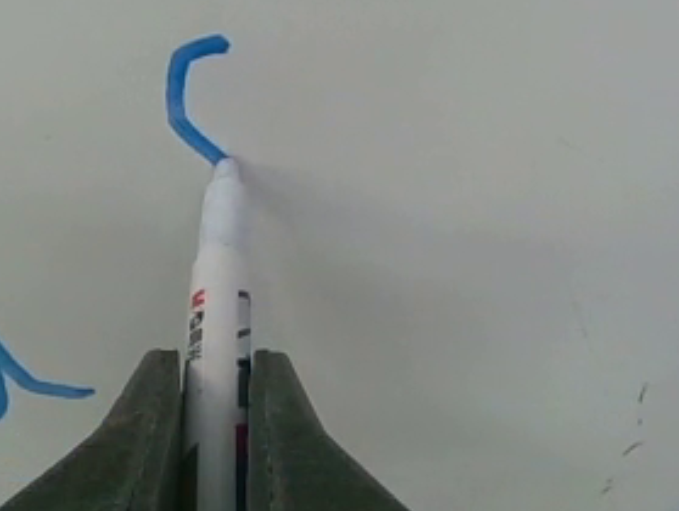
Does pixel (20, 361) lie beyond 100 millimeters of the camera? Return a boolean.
true

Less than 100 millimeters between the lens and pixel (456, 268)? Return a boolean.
false

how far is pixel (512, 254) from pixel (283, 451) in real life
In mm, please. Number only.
118

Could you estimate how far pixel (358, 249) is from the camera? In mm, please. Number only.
198

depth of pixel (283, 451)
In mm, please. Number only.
99

